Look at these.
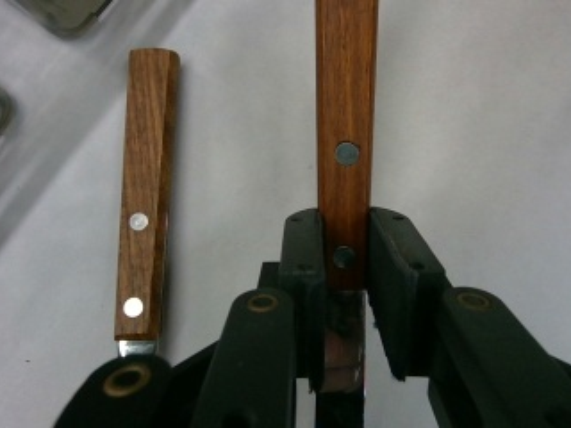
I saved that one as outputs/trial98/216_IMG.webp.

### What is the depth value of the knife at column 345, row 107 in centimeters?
8.5 centimeters

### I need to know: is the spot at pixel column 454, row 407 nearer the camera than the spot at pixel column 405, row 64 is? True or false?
true

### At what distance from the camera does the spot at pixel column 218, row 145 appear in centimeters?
14.1 centimeters

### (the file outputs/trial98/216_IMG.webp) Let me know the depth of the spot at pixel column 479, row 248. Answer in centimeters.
13.4 centimeters

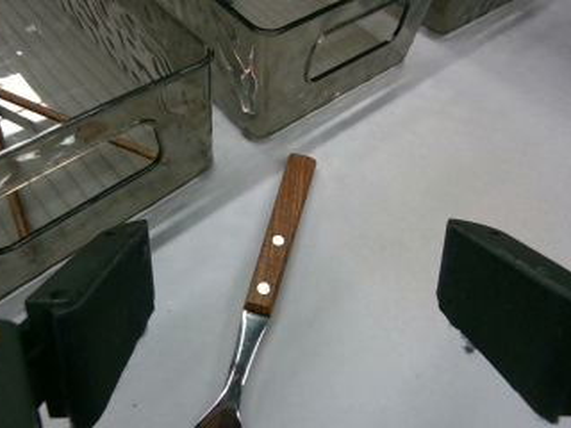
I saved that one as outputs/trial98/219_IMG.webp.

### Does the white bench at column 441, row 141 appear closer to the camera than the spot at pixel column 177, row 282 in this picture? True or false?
false

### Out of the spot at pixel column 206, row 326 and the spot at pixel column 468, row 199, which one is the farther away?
the spot at pixel column 468, row 199

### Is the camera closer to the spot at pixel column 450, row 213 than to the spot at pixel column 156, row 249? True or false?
false

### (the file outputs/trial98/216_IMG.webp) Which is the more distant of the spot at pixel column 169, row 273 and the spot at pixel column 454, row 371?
the spot at pixel column 169, row 273

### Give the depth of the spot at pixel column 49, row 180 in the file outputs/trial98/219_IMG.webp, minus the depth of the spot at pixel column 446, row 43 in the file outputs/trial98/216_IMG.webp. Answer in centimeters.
6.2 centimeters

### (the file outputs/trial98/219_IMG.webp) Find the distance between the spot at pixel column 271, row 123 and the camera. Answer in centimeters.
23.2 centimeters

